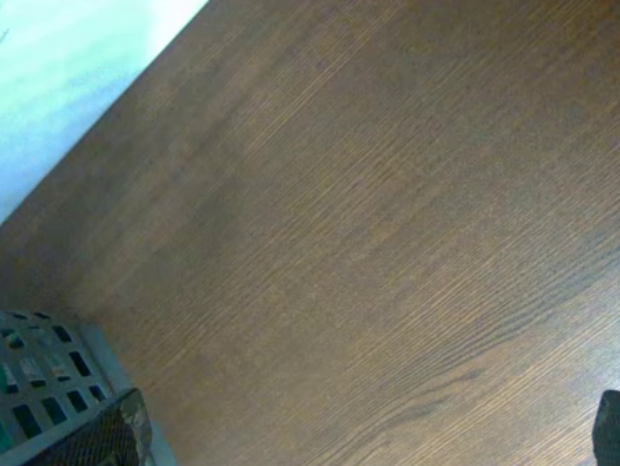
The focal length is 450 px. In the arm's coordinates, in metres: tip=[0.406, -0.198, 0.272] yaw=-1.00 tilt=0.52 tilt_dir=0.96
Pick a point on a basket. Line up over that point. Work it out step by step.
Basket: pixel (11, 394)
Where the gripper would land: (448, 307)
Offset right in the picture ≈ -0.308 m
Offset up in the picture ≈ -0.063 m
Picture right, in the arm's axes = (cos(yaw), sin(yaw)) = (cos(-1.00), sin(-1.00)) = (0.540, -0.841)
Picture up, in the arm's axes = (-sin(yaw), cos(yaw)) = (0.841, 0.540)
Move = offset right × picture right + offset up × picture up = -0.308 × (0.540, -0.841) + (-0.063) × (0.841, 0.540) = (-0.219, 0.225) m
Target = tip + move = (0.406, -0.198) + (-0.219, 0.225) = (0.187, 0.027) m
Distance to move = √((-0.219)² + 0.225²) = 0.314 m
Lined up to begin with (within 0.02 m)? 0.314 ≥ 0.02, so no
